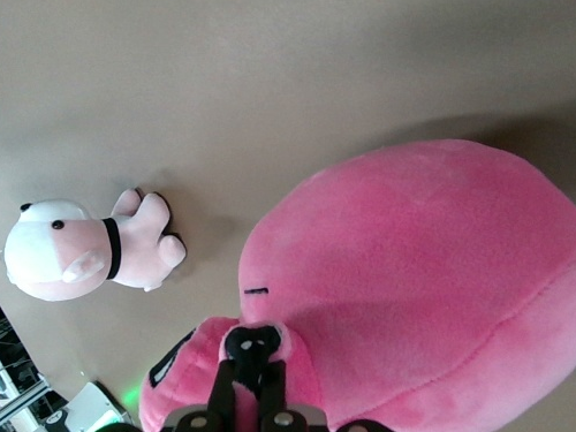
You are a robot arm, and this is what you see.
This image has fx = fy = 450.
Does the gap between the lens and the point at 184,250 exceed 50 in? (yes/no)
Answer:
No.
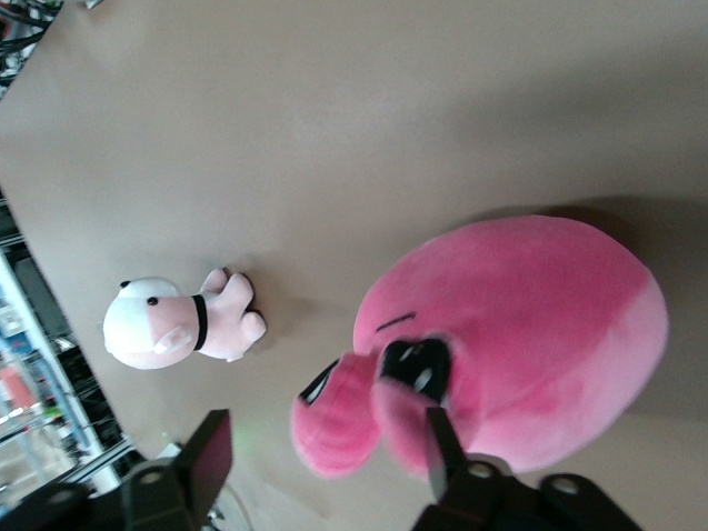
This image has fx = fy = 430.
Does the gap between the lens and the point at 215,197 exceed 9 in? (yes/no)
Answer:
Yes.
